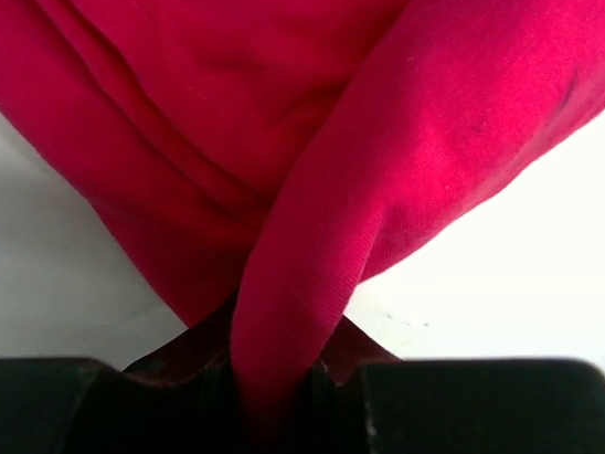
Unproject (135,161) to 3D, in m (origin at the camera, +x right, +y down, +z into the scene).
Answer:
(-0.047, -0.018, 0.122)

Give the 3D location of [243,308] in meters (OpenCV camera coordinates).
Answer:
(-0.013, 0.017, 0.093)

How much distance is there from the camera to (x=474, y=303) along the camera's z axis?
25.3 centimetres

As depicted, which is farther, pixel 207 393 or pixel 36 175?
pixel 36 175

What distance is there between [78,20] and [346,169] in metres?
0.080

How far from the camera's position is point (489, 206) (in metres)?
0.234

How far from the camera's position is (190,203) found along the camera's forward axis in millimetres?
129

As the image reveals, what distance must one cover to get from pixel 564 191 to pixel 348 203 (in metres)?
0.230

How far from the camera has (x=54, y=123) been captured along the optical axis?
113 mm

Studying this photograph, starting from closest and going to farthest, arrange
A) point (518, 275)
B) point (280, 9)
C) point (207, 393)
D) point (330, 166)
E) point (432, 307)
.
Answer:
point (207, 393), point (330, 166), point (280, 9), point (432, 307), point (518, 275)

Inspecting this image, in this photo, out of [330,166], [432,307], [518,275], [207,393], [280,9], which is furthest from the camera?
[518,275]

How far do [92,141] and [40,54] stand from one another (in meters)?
0.025

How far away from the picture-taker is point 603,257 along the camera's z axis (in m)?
0.328

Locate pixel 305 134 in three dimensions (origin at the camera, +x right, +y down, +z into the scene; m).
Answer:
(0.001, -0.028, 0.133)

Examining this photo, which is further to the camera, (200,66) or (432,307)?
(432,307)

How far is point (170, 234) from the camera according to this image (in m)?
0.131

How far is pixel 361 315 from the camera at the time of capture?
0.205 m

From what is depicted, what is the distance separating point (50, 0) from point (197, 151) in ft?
0.170

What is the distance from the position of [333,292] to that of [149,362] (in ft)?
0.128

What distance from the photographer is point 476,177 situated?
120 millimetres

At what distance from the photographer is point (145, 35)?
0.115 meters

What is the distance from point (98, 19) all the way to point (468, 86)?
0.314 ft
